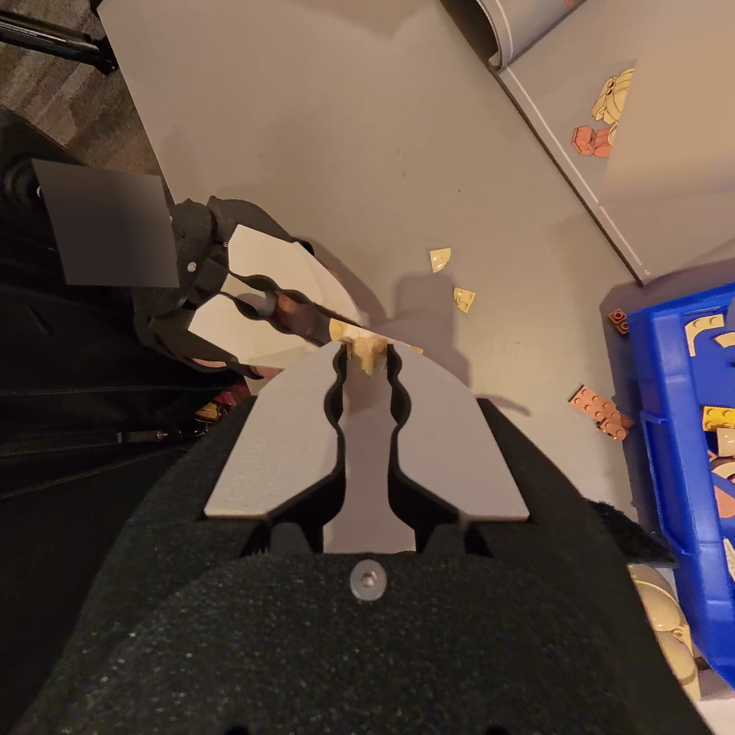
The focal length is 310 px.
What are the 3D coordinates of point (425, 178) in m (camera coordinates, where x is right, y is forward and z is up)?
(0.047, 0.249, 0.152)

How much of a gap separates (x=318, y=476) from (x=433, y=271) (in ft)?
0.716

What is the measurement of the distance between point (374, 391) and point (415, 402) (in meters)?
0.185

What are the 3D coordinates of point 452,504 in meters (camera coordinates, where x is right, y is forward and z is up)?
(0.018, 0.065, -0.029)

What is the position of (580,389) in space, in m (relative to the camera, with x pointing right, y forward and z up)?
(0.154, 0.223, -0.016)

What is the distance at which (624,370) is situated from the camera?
0.217 meters

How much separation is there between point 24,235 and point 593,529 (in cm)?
22.6

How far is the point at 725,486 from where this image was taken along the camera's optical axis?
20.2 cm

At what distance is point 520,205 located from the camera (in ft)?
0.753

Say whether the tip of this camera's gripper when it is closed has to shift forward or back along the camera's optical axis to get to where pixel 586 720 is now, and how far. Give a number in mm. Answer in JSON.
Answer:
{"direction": "back", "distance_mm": 107}

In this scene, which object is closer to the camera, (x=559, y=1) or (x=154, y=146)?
(x=559, y=1)

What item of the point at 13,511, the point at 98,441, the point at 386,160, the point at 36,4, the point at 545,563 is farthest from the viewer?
the point at 36,4

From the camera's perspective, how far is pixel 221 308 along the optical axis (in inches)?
6.55

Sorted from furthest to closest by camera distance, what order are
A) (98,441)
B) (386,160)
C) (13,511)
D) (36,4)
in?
(36,4) > (386,160) > (98,441) > (13,511)

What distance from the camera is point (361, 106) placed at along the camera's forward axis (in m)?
0.260

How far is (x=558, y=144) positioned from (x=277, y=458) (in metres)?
0.275

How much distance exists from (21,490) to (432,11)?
437 millimetres

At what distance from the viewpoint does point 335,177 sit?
0.895 feet

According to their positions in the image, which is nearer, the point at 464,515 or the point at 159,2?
the point at 464,515

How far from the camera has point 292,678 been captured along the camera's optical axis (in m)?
0.040

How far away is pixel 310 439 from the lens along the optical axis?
0.080 m

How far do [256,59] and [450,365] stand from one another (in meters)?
0.335

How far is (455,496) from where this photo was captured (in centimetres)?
6.7

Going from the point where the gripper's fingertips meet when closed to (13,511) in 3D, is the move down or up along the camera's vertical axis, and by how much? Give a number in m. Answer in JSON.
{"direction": "down", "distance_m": 0.093}

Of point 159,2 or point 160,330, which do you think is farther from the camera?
point 159,2

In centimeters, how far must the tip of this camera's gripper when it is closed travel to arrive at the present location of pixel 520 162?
20.0

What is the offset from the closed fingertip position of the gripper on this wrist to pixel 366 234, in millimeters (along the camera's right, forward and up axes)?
(0, 124, 107)
